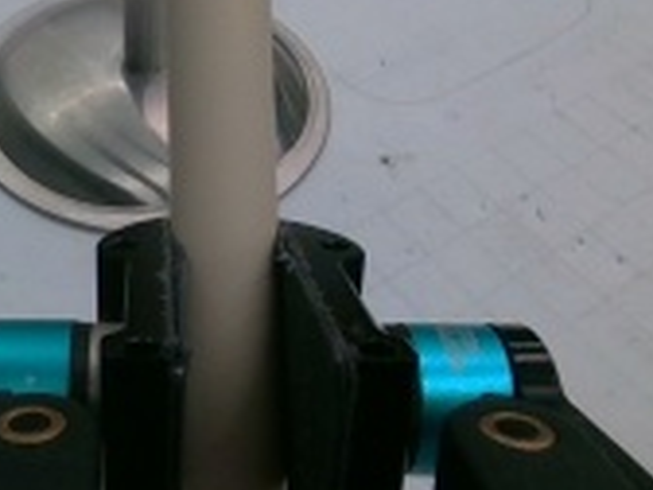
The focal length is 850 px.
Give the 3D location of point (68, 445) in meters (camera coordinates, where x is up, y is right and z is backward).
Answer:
(-0.016, -0.020, -0.063)

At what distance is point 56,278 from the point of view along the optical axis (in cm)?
27.8

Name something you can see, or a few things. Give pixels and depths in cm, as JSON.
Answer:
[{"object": "handle", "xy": [231, 157], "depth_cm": 9.9}]

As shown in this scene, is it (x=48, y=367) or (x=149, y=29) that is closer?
(x=48, y=367)

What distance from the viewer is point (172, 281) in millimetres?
90

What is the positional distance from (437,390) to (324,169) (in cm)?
25.6

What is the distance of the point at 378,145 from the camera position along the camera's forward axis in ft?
1.132

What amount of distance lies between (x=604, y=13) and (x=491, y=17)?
0.054 m

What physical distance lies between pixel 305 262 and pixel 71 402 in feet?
0.120

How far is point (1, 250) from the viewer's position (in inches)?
11.03

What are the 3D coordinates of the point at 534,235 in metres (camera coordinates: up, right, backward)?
(0.003, 0.072, -0.330)

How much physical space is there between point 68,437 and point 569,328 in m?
0.261

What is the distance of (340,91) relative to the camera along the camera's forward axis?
361mm

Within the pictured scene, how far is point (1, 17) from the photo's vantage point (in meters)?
0.356

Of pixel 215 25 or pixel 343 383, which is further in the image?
pixel 215 25

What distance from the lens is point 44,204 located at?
0.292 metres

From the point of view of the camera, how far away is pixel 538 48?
1.311ft
